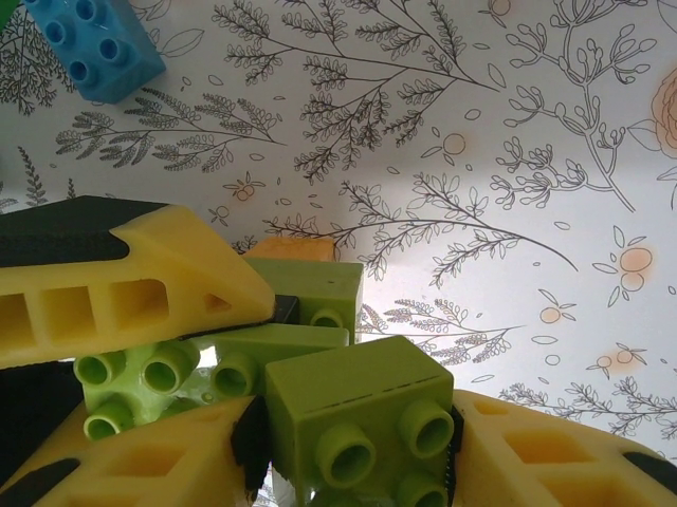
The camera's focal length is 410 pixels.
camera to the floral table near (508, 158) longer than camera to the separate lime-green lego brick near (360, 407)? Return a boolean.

true

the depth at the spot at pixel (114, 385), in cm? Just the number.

9.6

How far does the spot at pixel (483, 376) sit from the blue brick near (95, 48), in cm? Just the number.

22.1

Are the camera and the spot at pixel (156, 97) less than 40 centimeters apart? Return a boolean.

true

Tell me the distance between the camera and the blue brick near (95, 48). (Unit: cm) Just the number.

16.2

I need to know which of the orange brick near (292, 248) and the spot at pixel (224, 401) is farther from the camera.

orange brick near (292, 248)

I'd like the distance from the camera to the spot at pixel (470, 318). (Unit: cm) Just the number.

19.3

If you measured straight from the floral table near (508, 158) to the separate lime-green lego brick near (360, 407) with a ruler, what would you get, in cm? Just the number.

14.0

